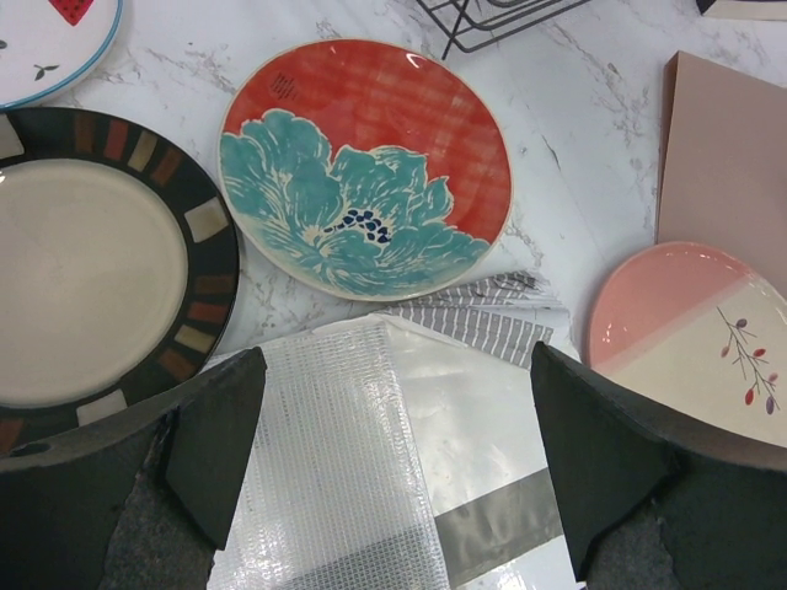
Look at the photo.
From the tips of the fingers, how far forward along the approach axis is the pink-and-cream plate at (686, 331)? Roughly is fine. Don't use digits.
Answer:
fifteen centimetres
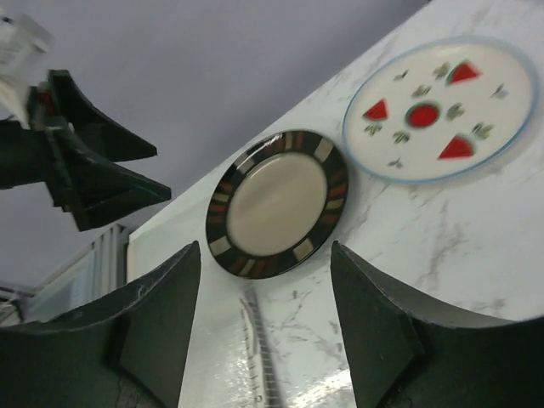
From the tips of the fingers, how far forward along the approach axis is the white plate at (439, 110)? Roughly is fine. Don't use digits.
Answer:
twenty-six centimetres
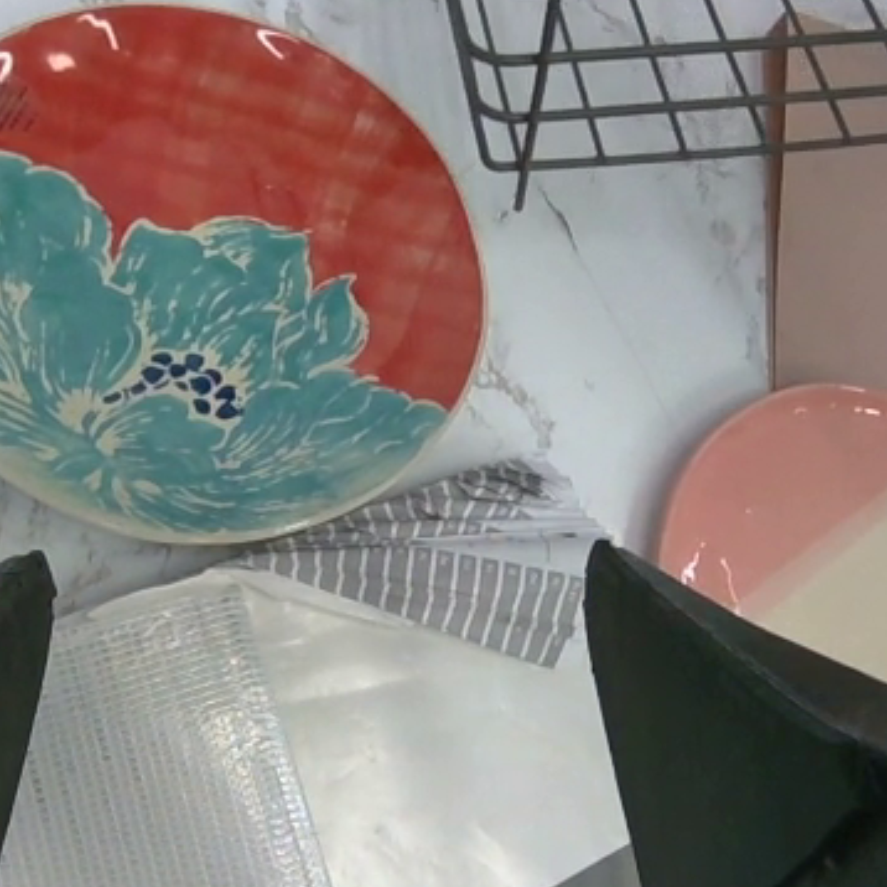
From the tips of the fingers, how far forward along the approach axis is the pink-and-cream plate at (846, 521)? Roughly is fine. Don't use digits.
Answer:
fifteen centimetres
